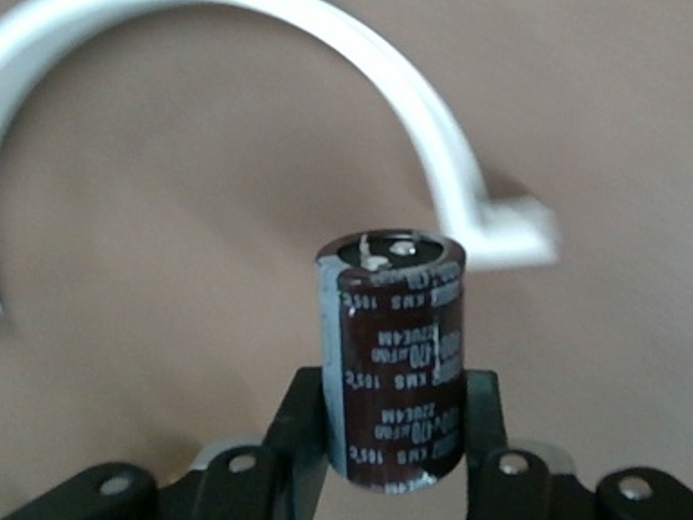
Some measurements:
Measure the width of the upright electrolytic capacitor at pixel (392, 358) from the image. (Unit: cm)
Answer:
2.7
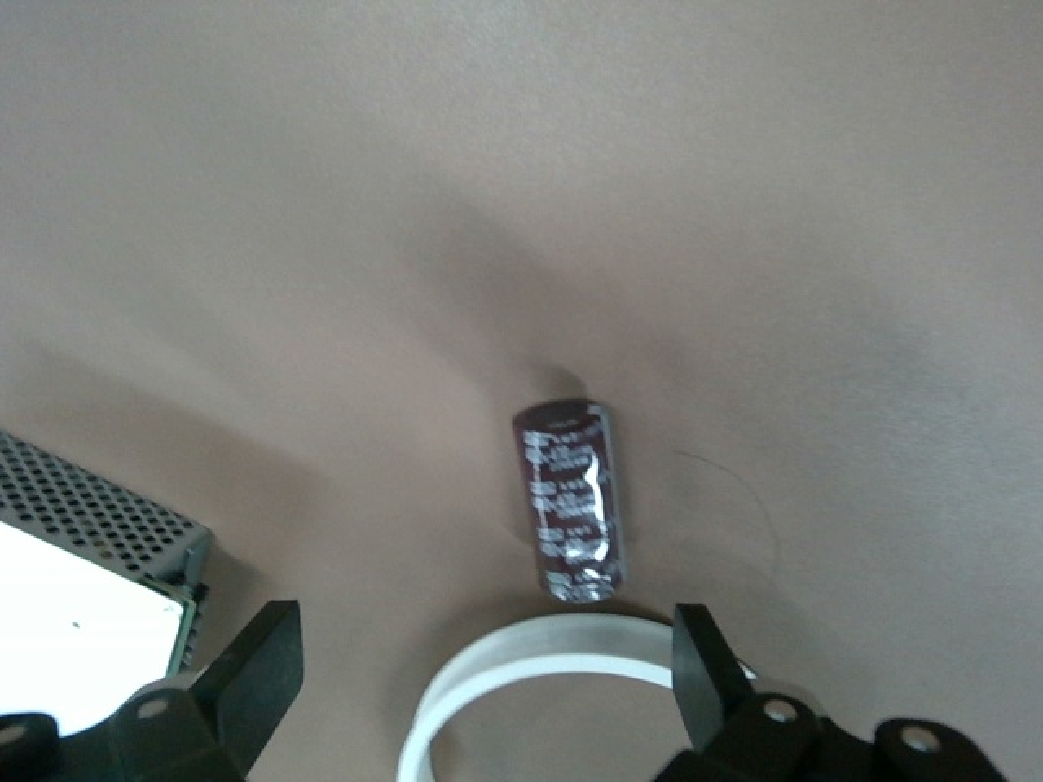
Measure the width of the electrolytic capacitor at pixel (567, 500) from the image. (Unit: cm)
Answer:
2.7
